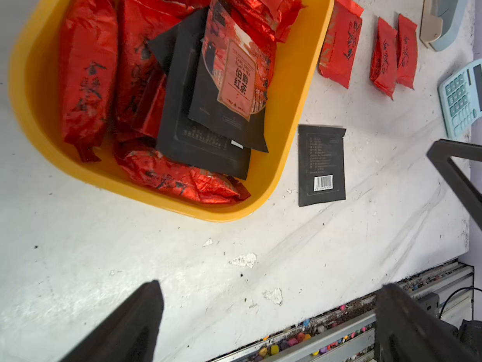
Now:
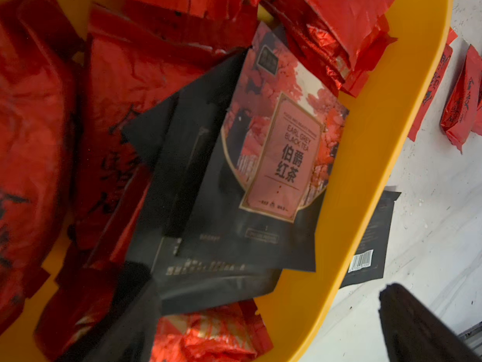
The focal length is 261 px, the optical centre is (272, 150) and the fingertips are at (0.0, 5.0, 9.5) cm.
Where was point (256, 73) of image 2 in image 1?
[214, 23]
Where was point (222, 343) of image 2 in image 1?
[216, 182]
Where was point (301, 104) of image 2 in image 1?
[241, 47]
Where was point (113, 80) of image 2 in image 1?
[135, 22]
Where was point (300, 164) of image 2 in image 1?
[247, 83]
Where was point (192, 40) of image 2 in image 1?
[174, 0]
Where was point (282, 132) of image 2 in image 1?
[233, 60]
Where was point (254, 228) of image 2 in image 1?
[227, 116]
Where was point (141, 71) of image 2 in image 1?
[149, 18]
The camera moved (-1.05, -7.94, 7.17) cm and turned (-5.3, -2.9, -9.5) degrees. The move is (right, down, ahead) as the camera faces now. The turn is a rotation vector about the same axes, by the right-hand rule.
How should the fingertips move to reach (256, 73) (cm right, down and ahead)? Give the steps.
Match in image 1: (214, 23)
Lens distortion: small, but non-square pixels can throw off triangulation
Depth by eye ≈ 10.4 cm
Right of the camera ≈ -0.7 cm
Down from the camera ≈ -2.9 cm
Offset = (right, down, depth) - fingertips = (-0.7, -2.9, 10.4) - (0.0, 5.0, 9.5) = (-0.7, -7.9, 0.9) cm
Between the fingers? no
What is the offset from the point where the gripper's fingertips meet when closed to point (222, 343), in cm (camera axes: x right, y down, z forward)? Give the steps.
Match in image 1: (216, 182)
Lens distortion: small
Corrected for the turn = (216, 182) rotated by (5.3, 2.9, 9.5) degrees = (227, 149)
Parallax in y = 149 - 343 = -194 px
Pixels from centre = 149 - 150 = -1 px
Depth = (focal length · move down - pixels from centre · move ahead) / parallax = (261 · (-7.94) - (-1) · 7.17) / (-194) = (-2072.34 - (-7.17)) / (-194) = -2065.17 / (-194) = 10.6 cm
Right of the camera ≈ -2.0 cm
Down from the camera ≈ 7.4 cm
Offset = (right, down, depth) - fingertips = (-2.0, 7.4, 10.6) - (0.0, 5.0, 9.5) = (-2.0, 2.4, 1.1) cm
Between the fingers? no
